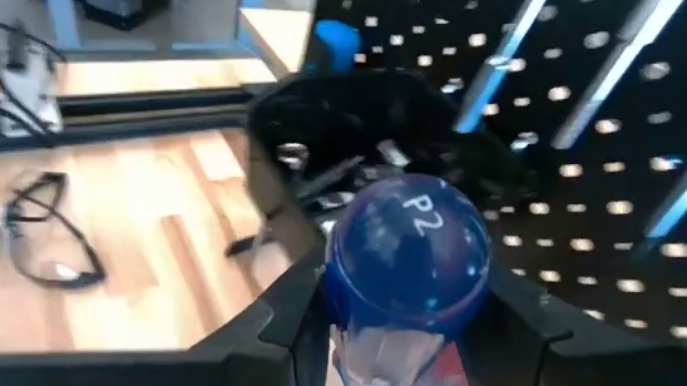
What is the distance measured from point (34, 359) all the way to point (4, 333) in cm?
38.3

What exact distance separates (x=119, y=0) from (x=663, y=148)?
94.65 inches

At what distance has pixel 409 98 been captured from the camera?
231 mm

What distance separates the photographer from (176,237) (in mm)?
423

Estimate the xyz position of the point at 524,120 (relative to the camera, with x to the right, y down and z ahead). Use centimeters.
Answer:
(9.0, -3.6, 20.1)

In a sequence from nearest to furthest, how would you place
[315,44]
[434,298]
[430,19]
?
1. [434,298]
2. [430,19]
3. [315,44]

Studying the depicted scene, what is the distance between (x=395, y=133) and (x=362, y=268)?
0.582ft

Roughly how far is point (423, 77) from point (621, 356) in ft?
0.660

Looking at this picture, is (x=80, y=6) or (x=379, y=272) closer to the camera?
(x=379, y=272)

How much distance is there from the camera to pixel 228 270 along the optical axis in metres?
0.412

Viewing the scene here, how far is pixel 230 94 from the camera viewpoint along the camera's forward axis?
0.603m

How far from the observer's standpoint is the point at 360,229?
76 millimetres

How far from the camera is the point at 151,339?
0.343 meters

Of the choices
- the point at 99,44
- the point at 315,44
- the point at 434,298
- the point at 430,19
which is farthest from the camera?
the point at 99,44

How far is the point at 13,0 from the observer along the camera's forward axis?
197.2cm

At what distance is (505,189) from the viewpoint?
0.202 m

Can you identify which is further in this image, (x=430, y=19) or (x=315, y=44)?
(x=315, y=44)

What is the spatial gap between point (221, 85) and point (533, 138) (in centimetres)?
54.3

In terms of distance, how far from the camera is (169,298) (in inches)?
14.71

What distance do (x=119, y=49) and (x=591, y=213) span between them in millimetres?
2224

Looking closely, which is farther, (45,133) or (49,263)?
(45,133)

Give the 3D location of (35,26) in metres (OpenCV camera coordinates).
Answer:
(-1.415, -0.763, 1.864)

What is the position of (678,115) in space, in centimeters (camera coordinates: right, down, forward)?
(13.1, -3.0, 15.7)
